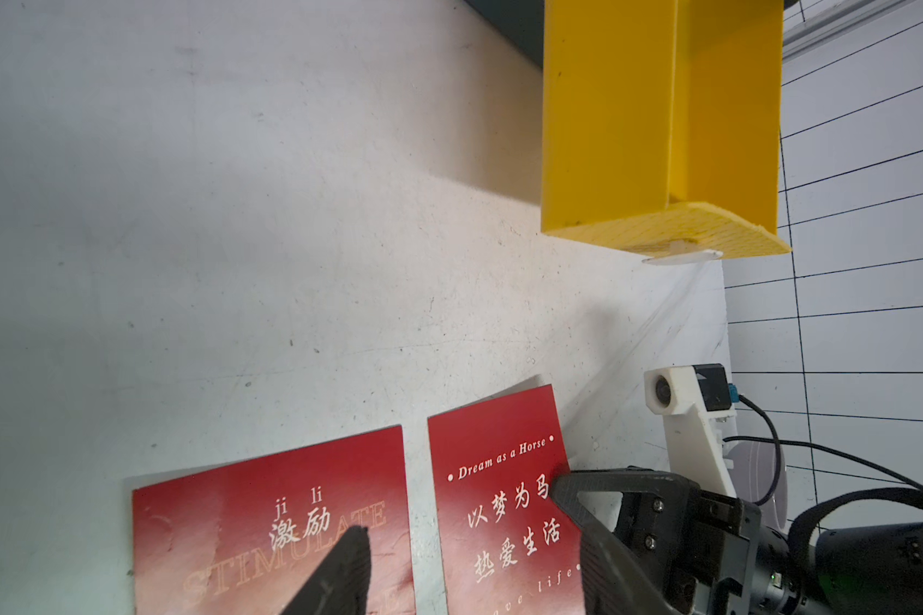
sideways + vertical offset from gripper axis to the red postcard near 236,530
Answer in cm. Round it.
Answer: To center the red postcard near 236,530 on the tool axis, the gripper moves 8 centimeters left and 3 centimeters down.
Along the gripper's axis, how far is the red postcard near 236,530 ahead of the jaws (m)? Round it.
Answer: The fingertips would come level with the red postcard near 236,530 after a forward move of 0.02 meters.
